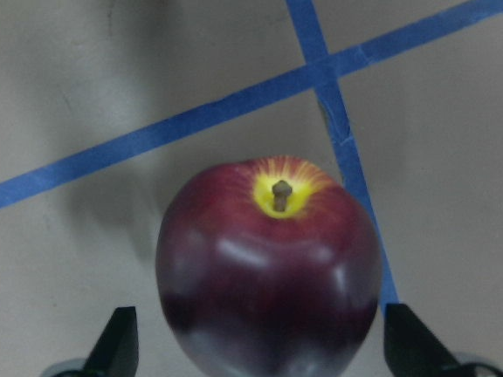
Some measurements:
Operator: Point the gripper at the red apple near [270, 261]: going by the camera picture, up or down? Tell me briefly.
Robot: Move the hand up.
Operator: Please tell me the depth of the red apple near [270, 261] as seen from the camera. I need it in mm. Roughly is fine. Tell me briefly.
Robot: The camera is 119 mm from the red apple near [270, 261].
